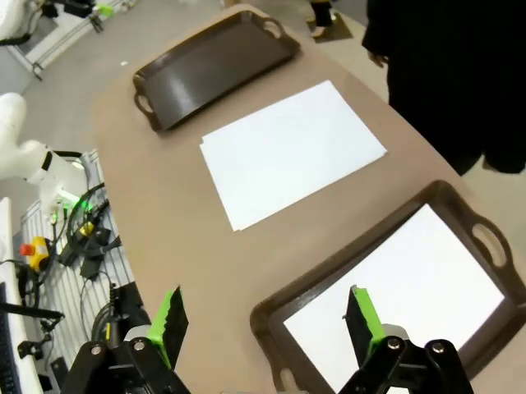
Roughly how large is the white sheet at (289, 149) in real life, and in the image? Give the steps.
Actual span ≈ 30.1 cm
Edge pixels: (216, 186), (356, 116)
Apparent span = sqrt((356 - 216)^2 + (186 - 116)^2) = 157 px
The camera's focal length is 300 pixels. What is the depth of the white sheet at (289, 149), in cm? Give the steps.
Distance = focal length * actual span / apparent span = 300 * 30.1 / 157 = 57.5 cm
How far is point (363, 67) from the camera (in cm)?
169.7
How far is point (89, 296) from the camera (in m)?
0.676
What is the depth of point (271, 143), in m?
0.556
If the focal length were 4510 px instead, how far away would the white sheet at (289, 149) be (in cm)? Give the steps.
Distance = focal length * actual span / apparent span = 4510 * 30.1 / 157 = 864.7 cm
